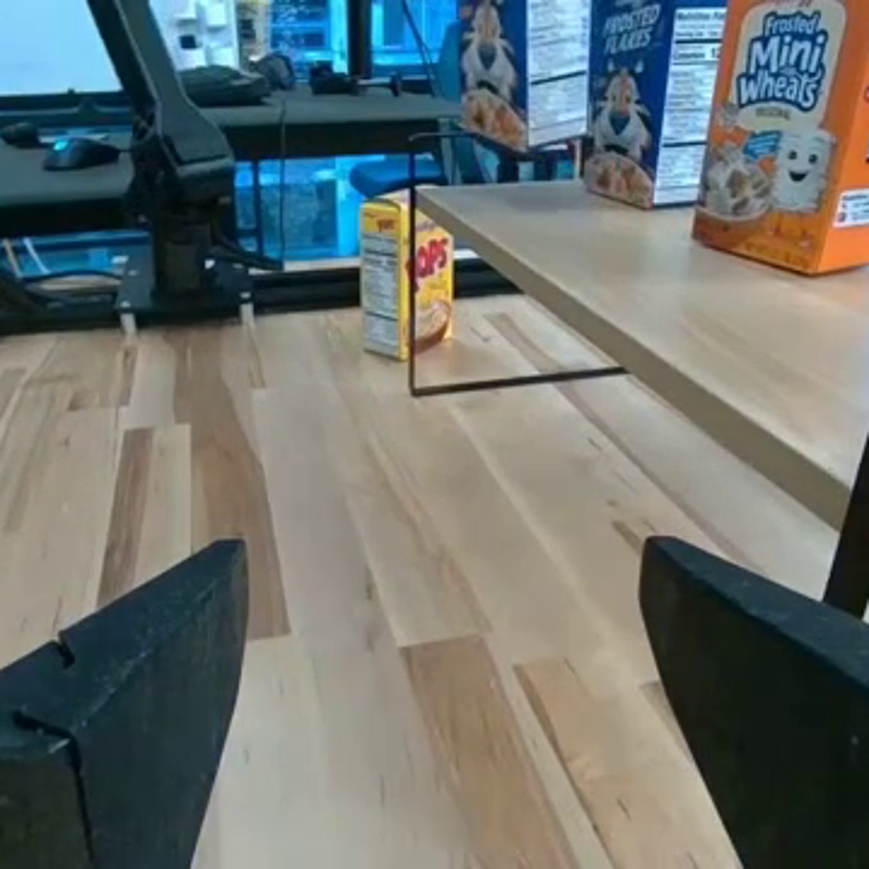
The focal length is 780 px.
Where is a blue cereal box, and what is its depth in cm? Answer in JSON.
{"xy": [522, 39], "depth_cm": 40.3}
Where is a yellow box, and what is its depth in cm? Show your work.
Location: (389, 257)
Opposite edges: (406, 199), (406, 356)
Span in pixels = 356 - 199 = 157 px
True span ≈ 12.3 cm
Distance = focal length * true span / span in pixels = 780 * 12.3 / 157 = 61.1 cm
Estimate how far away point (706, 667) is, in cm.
8.8
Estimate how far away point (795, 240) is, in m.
0.32
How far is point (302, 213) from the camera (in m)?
3.16
